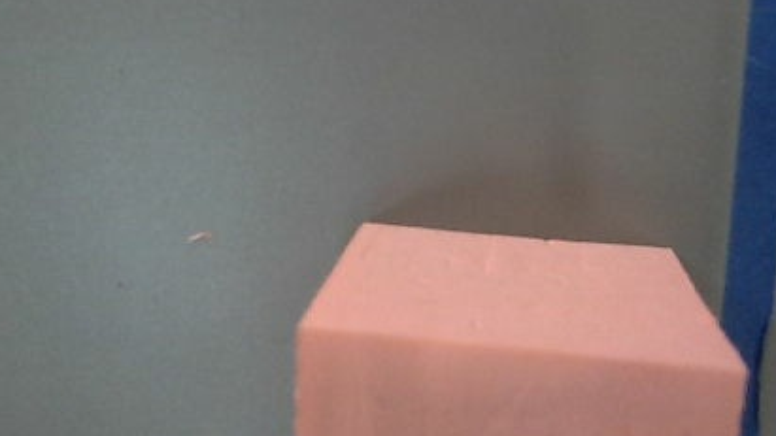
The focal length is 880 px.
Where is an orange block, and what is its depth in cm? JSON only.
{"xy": [522, 404], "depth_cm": 11.6}
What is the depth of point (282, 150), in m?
0.174
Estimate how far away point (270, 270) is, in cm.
17.9
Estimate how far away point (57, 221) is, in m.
0.180
